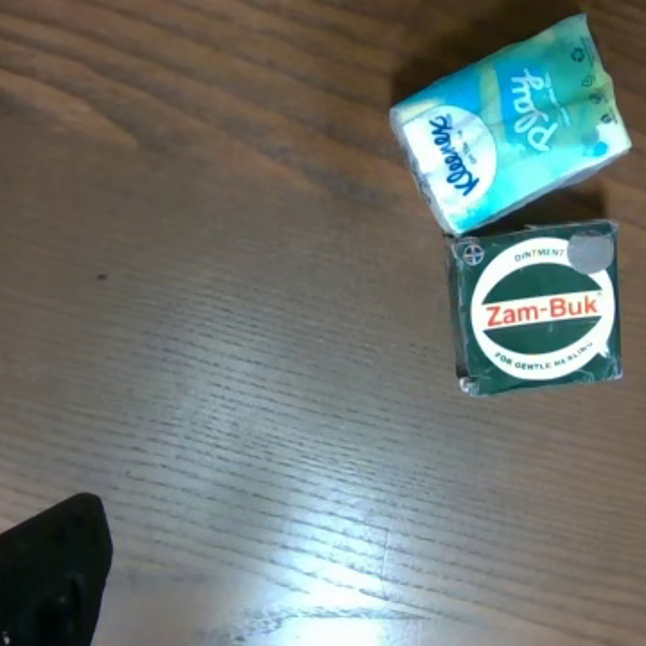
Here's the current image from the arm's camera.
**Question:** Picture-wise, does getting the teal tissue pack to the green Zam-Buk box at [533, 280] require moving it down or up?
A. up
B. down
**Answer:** B

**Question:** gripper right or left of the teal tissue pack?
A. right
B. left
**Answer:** B

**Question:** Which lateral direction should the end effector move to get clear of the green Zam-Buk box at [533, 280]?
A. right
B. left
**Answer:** B

